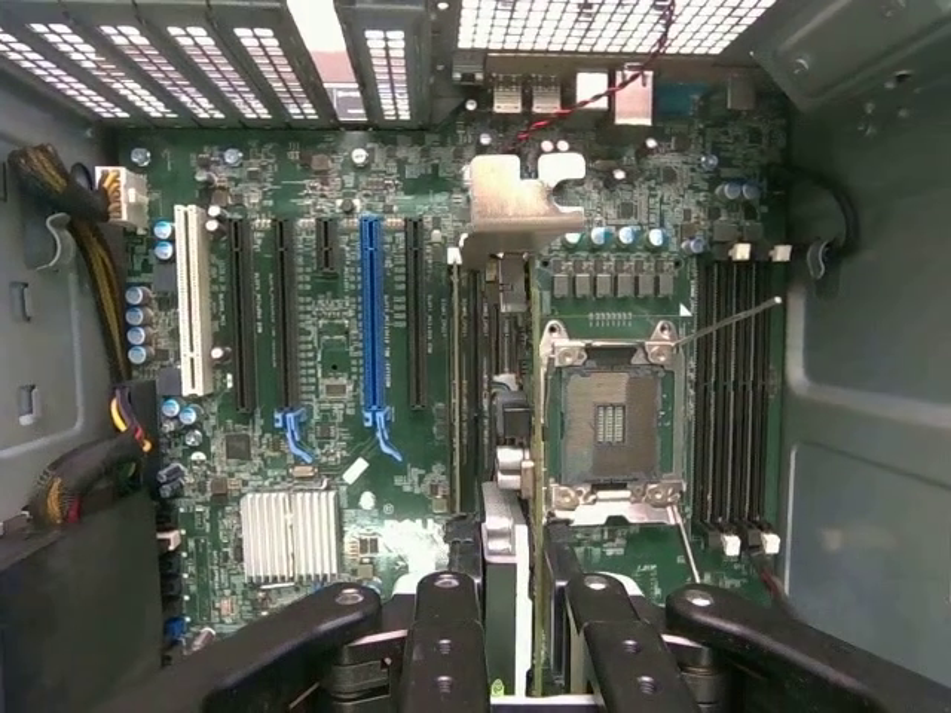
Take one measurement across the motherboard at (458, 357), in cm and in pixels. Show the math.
Physical size ≈ 31.0 cm
Edges: (152, 378), (782, 336)
Size in pixels = √((782 - 152)² + (378 - 336)²) = 631 px
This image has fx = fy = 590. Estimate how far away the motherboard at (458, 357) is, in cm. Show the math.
Distance from the camera = focal length · physical size / size in pixels = 590 · 31.0 / 631 = 29.0 cm
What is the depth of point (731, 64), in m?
0.25
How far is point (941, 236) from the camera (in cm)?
21.0
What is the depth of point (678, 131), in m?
0.29
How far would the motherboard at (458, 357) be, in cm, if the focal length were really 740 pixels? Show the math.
Distance from the camera = focal length · physical size / size in pixels = 740 · 31.0 / 631 = 36.4 cm
